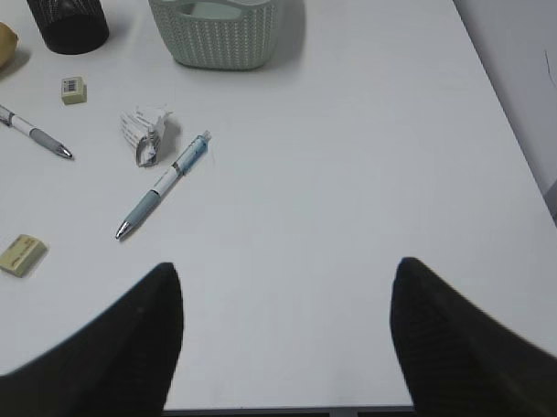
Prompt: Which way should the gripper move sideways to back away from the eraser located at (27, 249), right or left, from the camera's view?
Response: Right

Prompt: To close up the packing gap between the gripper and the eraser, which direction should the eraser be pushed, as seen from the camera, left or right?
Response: Right

